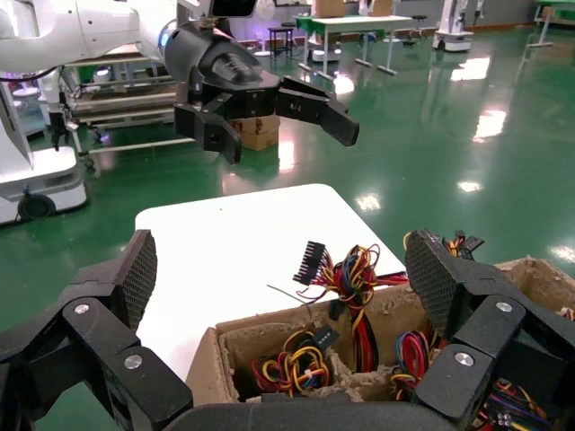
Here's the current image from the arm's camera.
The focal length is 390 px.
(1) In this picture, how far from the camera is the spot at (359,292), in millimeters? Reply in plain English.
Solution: Along the camera's viewing axis, the spot at (359,292) is 393 mm out.
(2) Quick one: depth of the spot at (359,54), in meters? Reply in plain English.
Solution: The camera sees the spot at (359,54) at a depth of 5.923 m.
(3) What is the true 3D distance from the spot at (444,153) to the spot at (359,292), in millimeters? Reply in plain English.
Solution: The vector from the spot at (444,153) to the spot at (359,292) has a length of 2824 mm.
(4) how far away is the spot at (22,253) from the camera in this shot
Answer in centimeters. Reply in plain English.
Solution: The estimated depth of the spot at (22,253) from the camera is 186.4 cm.
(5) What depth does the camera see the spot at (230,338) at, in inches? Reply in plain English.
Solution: The spot at (230,338) lies at roughly 15.5 in from the camera.
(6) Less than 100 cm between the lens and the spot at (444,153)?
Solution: no
